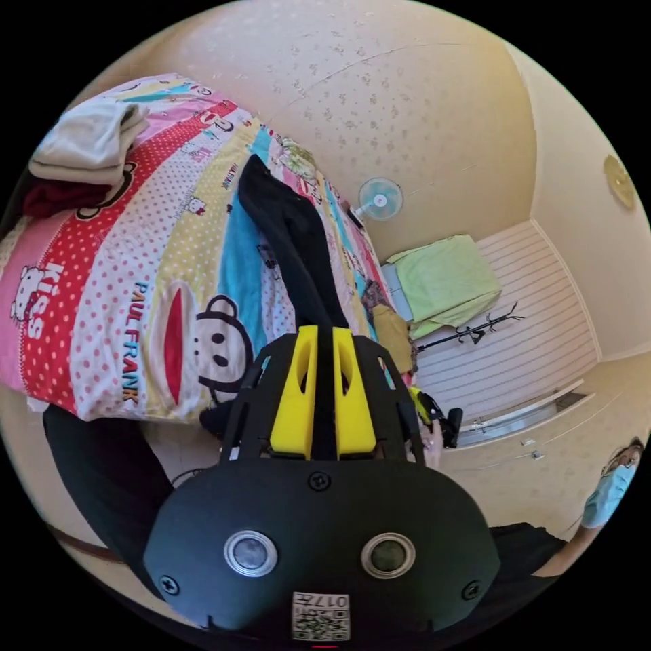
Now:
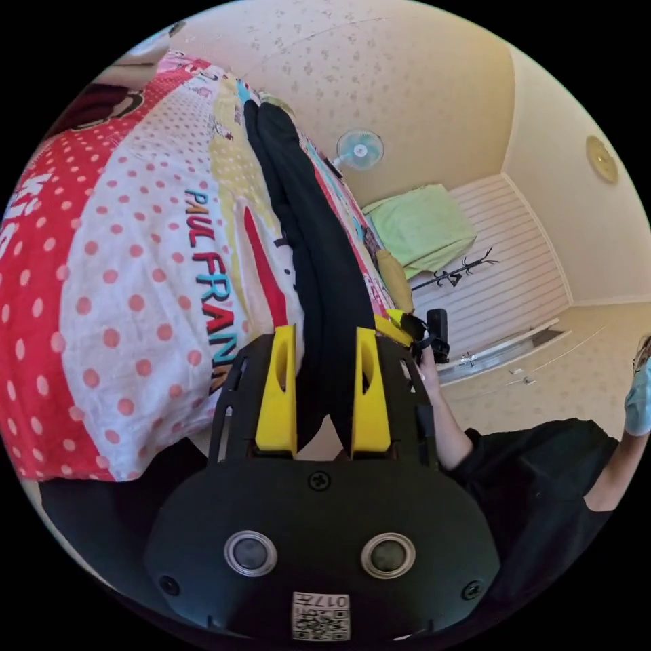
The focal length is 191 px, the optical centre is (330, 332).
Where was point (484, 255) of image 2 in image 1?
[510, 311]
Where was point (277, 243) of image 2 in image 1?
[198, 316]
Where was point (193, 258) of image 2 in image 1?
[125, 332]
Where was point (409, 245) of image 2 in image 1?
[431, 298]
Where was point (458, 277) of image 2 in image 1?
[480, 333]
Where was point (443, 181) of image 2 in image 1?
[470, 231]
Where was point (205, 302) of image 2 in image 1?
[125, 357]
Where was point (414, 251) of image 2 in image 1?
[436, 305]
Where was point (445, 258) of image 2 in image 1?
[468, 313]
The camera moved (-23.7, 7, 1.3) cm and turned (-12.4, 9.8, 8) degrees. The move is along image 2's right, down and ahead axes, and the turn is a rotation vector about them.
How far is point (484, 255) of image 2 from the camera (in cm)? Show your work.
Match in image 1: (510, 311)
Lens distortion: too large to triangulate
Depth ≈ 204.7 cm
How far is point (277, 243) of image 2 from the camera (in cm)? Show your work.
Match in image 1: (198, 316)
Lens distortion: too large to triangulate
Depth ≈ 24.7 cm
